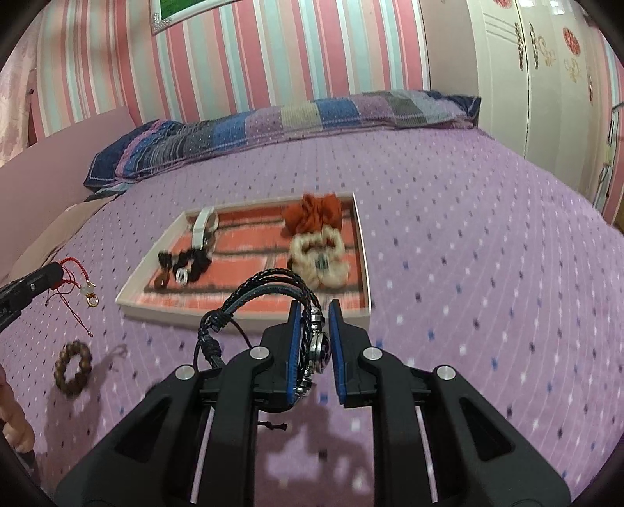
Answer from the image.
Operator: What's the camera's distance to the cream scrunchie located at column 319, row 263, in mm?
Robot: Its depth is about 284 millimetres.
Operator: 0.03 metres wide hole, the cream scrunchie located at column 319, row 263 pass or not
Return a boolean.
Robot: False
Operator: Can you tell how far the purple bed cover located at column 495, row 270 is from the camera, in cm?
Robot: Close to 24.5 centimetres.
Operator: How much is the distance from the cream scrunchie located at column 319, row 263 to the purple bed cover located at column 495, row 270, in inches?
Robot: Just about 9.1 inches.
